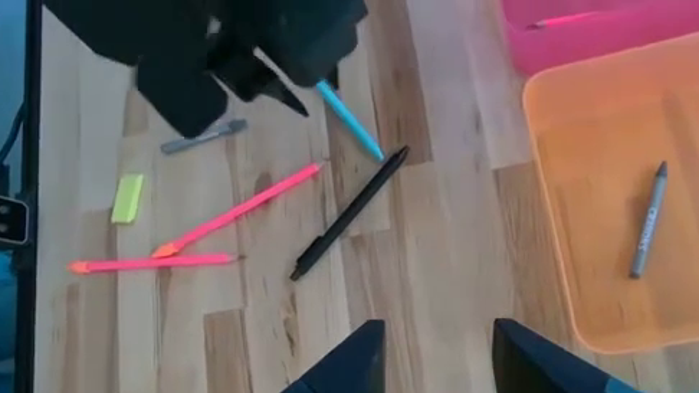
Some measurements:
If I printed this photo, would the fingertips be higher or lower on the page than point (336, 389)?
higher
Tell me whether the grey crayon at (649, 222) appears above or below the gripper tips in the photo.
above
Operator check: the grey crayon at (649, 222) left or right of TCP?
right
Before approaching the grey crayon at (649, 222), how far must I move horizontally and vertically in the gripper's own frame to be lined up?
16.6 cm to the right, then 3.7 cm down
